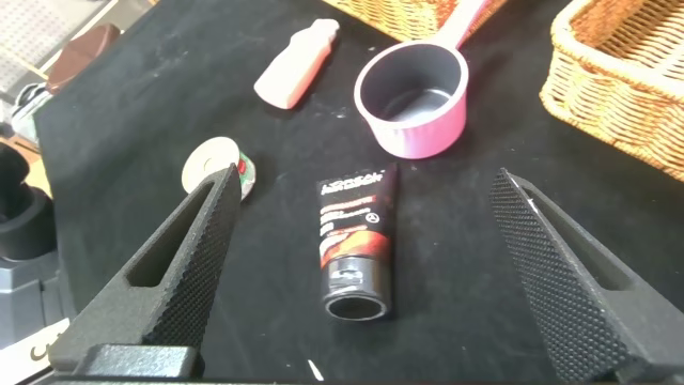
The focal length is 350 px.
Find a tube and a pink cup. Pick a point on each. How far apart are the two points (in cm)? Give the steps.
Tube: pixel (355, 196), depth ≈ 28.5 cm
Pink cup: pixel (412, 81), depth ≈ 32.5 cm
Offset across the image ≈ 12.0 cm
Depth offset = 32.5 - 28.5 = 4.0 cm
Distance = √(offset across the image² + depth offset²) = √(12.0² + 4.0²) = 12.6 cm
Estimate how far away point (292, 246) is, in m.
0.309
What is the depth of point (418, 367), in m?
0.233
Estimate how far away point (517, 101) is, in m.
0.290
